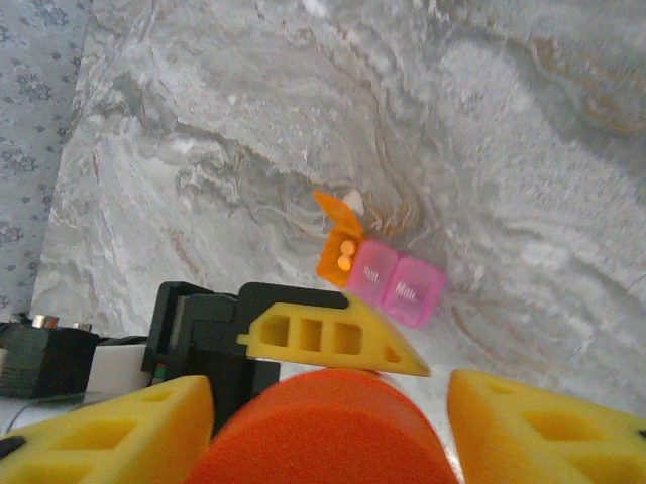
Question: Using depth, how far is the spot at pixel (101, 240) from the spot at pixel (431, 139) (inches)? Answer in JSON.
Answer: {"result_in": 17.2}

Question: Using depth, how far is the spot at pixel (437, 242) from the spot at pixel (342, 194) (inches)? Answer in JSON.
Answer: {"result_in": 3.3}

Question: Using depth, how far is the spot at pixel (325, 196) from the spot at pixel (217, 411) (inches)? Answer in JSON.
Answer: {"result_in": 5.5}

Question: Taking 5 in as the threshold, is the spot at pixel (431, 139) beyond it from the camera? Answer in JSON.
Answer: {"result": true}

